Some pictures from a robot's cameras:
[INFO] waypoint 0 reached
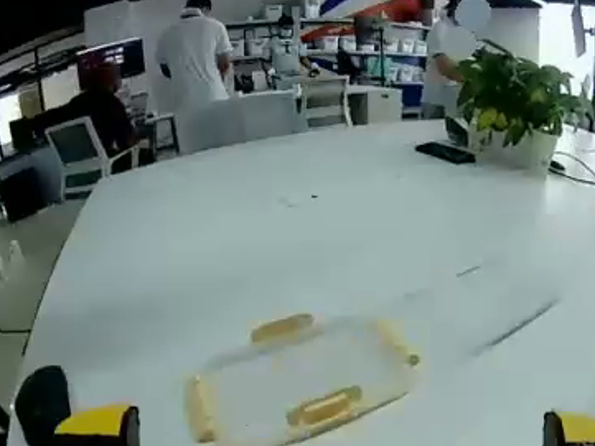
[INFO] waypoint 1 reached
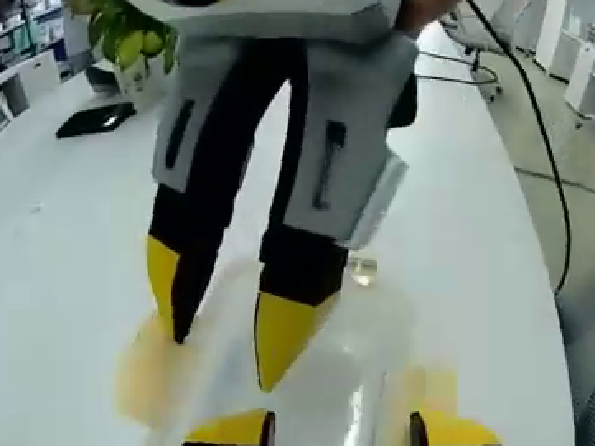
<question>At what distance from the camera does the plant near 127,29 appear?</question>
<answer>484 mm</answer>
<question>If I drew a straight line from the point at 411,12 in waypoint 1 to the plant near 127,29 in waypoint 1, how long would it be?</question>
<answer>583 mm</answer>
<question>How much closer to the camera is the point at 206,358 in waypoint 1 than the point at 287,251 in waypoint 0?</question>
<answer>259 mm</answer>
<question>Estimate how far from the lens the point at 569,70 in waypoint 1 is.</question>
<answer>3213 mm</answer>
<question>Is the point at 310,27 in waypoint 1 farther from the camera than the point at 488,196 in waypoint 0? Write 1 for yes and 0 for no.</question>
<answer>0</answer>
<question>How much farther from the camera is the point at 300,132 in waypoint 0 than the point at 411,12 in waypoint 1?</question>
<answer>1157 mm</answer>
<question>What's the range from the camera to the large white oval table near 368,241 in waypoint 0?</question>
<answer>491 mm</answer>
